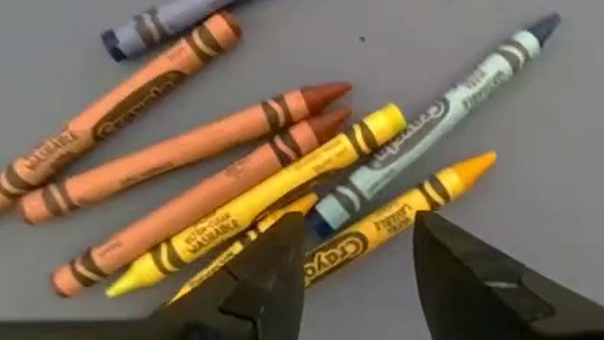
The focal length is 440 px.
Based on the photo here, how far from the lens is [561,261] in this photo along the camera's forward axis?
0.422ft

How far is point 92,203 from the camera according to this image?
12.2 cm

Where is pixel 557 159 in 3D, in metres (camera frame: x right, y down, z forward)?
(0.075, -0.003, 0.127)

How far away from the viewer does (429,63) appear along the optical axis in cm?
12.4

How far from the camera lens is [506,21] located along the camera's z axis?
0.124 metres

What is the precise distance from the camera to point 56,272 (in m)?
0.120

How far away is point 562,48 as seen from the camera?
12.5 cm

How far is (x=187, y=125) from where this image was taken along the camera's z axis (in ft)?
0.402

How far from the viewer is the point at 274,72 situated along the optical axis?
0.402 feet

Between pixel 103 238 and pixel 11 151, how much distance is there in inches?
1.32

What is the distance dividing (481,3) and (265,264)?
0.322ft

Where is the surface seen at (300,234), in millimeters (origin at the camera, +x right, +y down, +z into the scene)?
(0, 13, 93)

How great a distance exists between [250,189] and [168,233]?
2.4cm

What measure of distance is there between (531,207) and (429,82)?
0.156ft

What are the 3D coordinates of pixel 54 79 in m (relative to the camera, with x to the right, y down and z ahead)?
(-0.066, -0.024, 0.120)

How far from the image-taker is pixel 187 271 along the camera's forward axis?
4.86 inches

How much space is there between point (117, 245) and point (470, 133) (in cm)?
10.2
